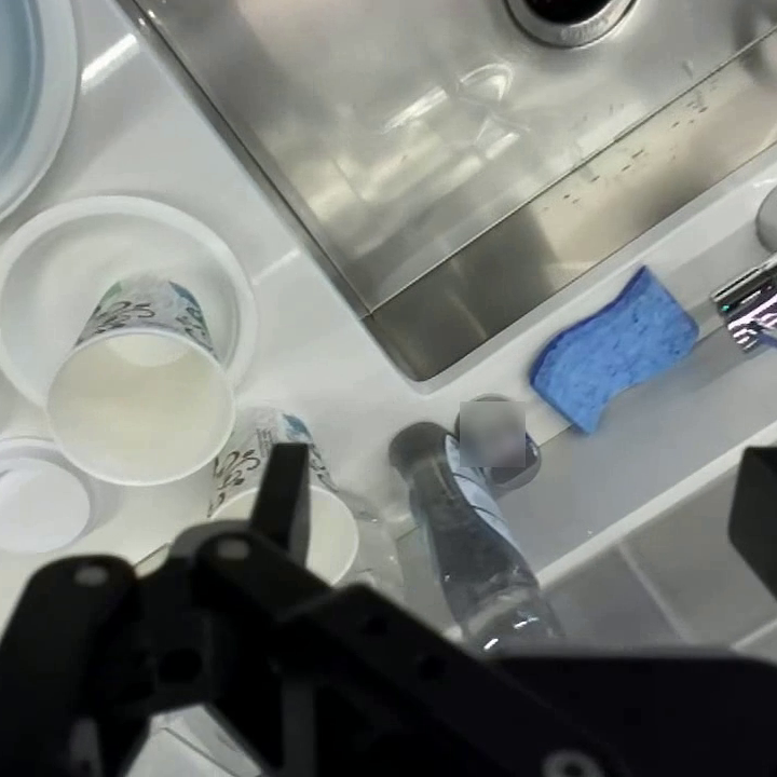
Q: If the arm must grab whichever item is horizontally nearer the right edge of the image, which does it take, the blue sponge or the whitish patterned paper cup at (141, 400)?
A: the blue sponge
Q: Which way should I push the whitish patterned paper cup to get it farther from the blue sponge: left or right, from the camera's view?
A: left
